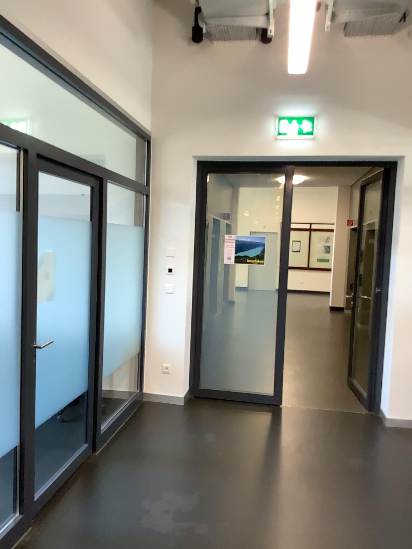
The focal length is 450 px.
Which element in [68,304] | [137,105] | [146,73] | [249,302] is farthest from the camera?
[249,302]

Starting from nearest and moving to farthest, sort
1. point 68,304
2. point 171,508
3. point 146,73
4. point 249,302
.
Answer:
point 171,508 → point 68,304 → point 146,73 → point 249,302

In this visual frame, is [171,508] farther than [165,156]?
No

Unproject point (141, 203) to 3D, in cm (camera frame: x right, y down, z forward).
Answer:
(-63, -64, 450)

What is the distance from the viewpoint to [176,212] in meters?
4.40

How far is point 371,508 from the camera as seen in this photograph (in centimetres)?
281

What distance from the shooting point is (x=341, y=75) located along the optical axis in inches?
160

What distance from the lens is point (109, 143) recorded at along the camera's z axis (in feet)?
14.5

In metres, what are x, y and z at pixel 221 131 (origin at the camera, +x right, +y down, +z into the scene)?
(0.15, -1.30, 4.29)

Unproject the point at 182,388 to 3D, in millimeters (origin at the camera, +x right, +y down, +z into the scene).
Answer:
(-226, 1187, 4508)

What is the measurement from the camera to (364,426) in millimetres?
4027

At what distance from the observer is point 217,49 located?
425 centimetres

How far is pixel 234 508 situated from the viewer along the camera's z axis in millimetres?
2756

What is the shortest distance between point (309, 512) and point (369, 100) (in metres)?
3.34

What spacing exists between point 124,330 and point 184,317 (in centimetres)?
59

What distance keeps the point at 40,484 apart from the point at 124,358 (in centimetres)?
183

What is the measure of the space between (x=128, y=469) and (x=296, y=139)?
3079mm

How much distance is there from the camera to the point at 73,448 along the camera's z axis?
3309mm

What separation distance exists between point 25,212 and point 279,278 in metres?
2.72

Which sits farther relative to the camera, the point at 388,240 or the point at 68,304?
the point at 388,240

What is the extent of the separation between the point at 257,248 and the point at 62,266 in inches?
89.6

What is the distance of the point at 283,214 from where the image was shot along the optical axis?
14.8 ft

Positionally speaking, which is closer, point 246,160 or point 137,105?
point 137,105
